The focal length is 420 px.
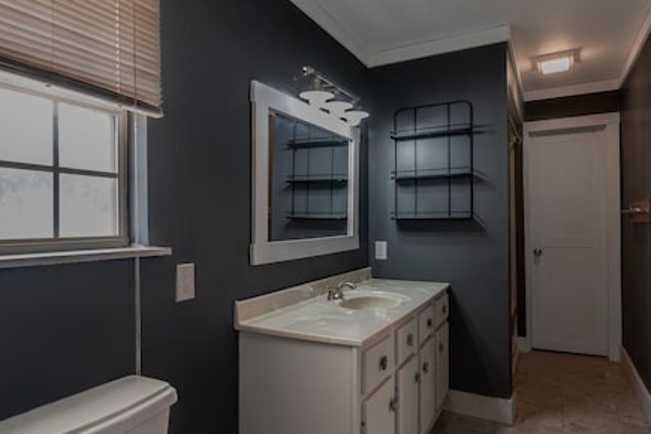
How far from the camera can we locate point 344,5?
2.41 meters

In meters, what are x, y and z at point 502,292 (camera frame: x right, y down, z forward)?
(1.09, 0.48, 2.67)

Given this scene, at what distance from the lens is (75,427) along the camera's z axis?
0.95 m

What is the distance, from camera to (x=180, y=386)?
145 cm

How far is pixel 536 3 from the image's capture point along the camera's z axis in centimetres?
246

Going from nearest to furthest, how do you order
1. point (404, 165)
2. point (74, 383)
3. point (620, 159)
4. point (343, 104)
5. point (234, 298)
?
point (74, 383), point (234, 298), point (343, 104), point (404, 165), point (620, 159)

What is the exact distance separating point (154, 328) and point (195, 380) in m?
0.28

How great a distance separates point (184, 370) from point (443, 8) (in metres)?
2.33

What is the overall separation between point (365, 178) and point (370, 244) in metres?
0.47

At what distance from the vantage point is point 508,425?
2.60 m

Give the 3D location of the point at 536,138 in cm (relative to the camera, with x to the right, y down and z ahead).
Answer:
(201, -74, 418)

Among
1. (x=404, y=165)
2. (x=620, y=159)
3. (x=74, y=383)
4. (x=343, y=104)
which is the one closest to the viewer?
(x=74, y=383)

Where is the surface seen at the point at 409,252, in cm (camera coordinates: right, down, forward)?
(57, 25, 295)

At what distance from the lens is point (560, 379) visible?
3.39 m

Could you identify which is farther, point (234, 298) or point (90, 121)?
point (234, 298)

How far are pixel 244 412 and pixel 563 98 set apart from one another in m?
3.92

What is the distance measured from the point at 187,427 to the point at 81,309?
62cm

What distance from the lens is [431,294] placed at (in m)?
2.41

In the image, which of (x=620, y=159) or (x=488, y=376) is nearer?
(x=488, y=376)

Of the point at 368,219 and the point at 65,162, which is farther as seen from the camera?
the point at 368,219

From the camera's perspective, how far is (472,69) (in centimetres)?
280

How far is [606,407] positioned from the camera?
2871 millimetres

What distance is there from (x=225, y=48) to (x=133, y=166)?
2.18ft
